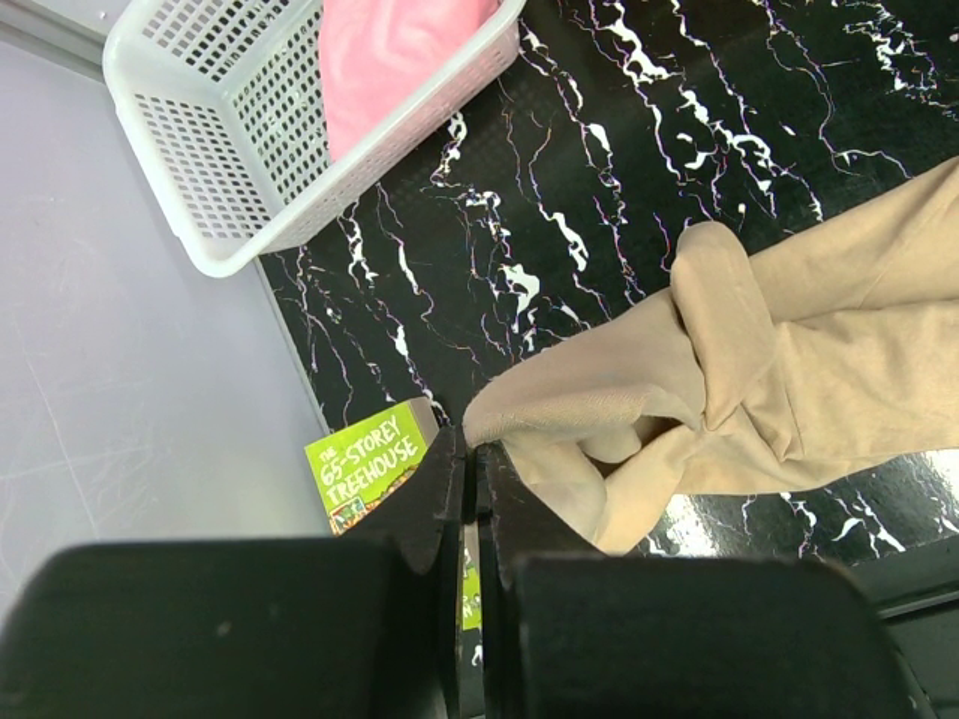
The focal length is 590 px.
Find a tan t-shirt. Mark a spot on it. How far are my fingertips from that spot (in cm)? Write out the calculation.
Where the fingertips would meet: at (474, 441), depth: about 14.9 cm
Tan t-shirt: at (794, 376), depth: about 37.0 cm
Ahead = object depth - fingertip depth = 37.0 - 14.9 = 22.1 cm
Right of the fingertips: about 20.2 cm
Down from the fingertips: about -1.2 cm
Total distance = sqrt(ahead^2 + right^2 + down^2) = sqrt(22.1^2 + 20.2^2 + (-1.2)^2) = 30.0 cm
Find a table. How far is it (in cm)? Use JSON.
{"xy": [600, 180], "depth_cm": 45.7}
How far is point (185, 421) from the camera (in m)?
0.483
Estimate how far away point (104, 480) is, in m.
0.406
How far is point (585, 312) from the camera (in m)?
0.465
